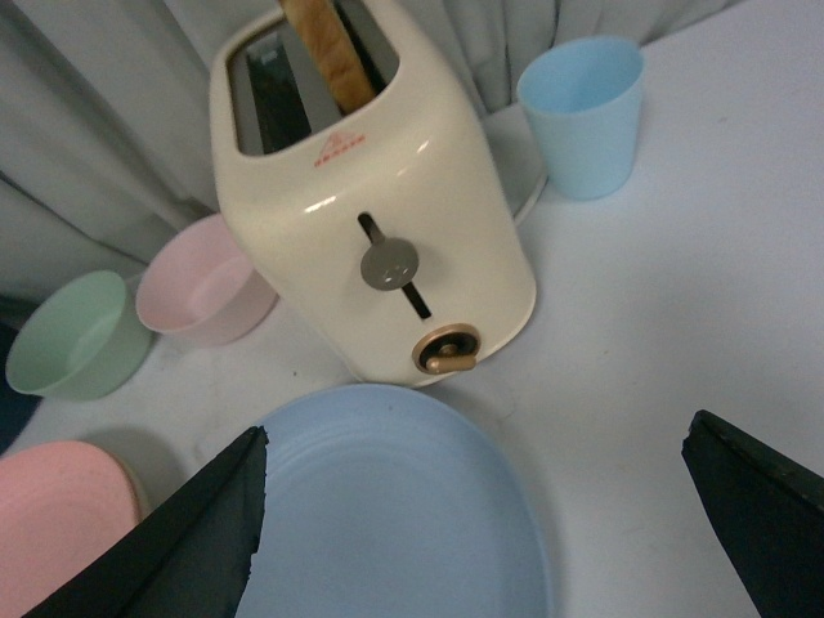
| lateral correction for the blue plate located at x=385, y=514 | left |
